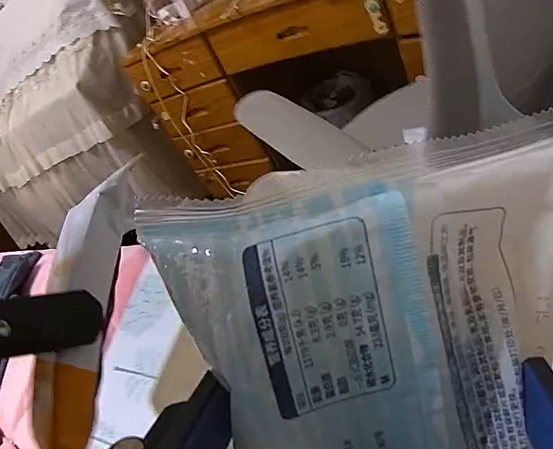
**Question:** Quick one: depth of pixel (358, 418) (cm)?
**Answer:** about 9.3 centimetres

**Question:** i need the depth for pixel (361, 66)
[cm]
**Answer:** about 153.2 centimetres

**Question:** how far away is pixel (180, 438) from the camera in this shot
[cm]
**Answer:** about 8.0 centimetres

**Question:** depth of pixel (221, 278)
[cm]
**Answer:** about 10.2 centimetres

